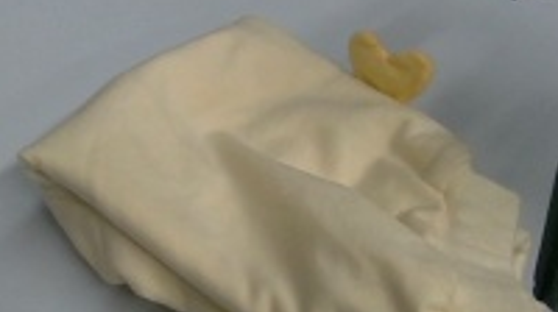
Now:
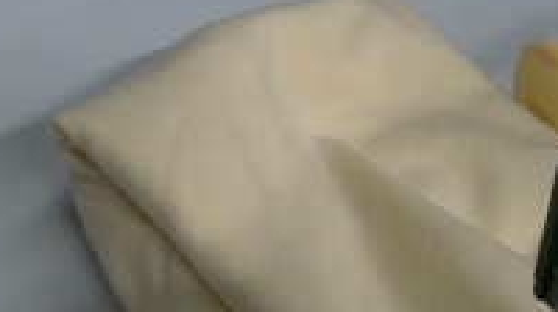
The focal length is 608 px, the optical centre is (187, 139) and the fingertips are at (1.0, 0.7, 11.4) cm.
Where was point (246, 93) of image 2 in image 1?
[144, 114]
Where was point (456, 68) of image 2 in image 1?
[309, 63]
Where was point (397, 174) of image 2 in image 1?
[261, 147]
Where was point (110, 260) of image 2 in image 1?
[71, 233]
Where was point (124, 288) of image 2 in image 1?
[82, 247]
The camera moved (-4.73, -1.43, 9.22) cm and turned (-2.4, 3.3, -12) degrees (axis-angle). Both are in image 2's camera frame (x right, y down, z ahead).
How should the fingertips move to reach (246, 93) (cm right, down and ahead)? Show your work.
Same point in image 1: (144, 114)
Lens distortion: small
With the camera's turn undone = (144, 114) rotated by (2.4, -3.3, 12) degrees = (118, 76)
Parallax in x = 118 - 246 = -128 px
Pixels from centre = 118 - 187 = -69 px
Depth = (focal length × move right - pixels from centre × move ahead) / parallax = (608 × (-4.73) - (-69) × 9.22) / (-128) = (-2875.84 - (-636.18)) / (-128) = -2239.66 / (-128) = 17.5 cm
Right of the camera = (x - centre x) × depth / focal length = (246 - 187) × 17.5 / 608 = 1.7 cm
Down from the camera = (y - centre y) × depth / focal length = (93 - 139) × 17.5 / 608 = -1.3 cm
From the fingertips = (right, down, depth) - fingertips = (1.7, -1.3, 17.5) - (1.0, 0.7, 11.4) = (0.7, -2.0, 6.1) cm
Between the fingers? no
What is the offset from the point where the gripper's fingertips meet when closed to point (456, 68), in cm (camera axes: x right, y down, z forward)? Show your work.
Same point in image 1: (309, 63)
Lens distortion: small
With the camera's turn undone = (309, 63) rotated by (2.4, -3.3, 12) degrees = (289, 61)
Parallax in x = 289 - 456 = -167 px
Pixels from centre = 289 - 187 = 102 px
Depth = (focal length × move right - pixels from centre × move ahead) / parallax = (608 × (-4.73) - 102 × 9.22) / (-167) = (-2875.84 - 940.44) / (-167) = -3816.28 / (-167) = 22.9 cm
Right of the camera = (x - centre x) × depth / focal length = (456 - 187) × 22.9 / 608 = 10.1 cm
Down from the camera = (y - centre y) × depth / focal length = (68 - 139) × 22.9 / 608 = -2.7 cm
From the fingertips = (right, down, depth) - fingertips = (10.1, -2.7, 22.9) - (1.0, 0.7, 11.4) = (9.1, -3.4, 11.5) cm
Between the fingers? no
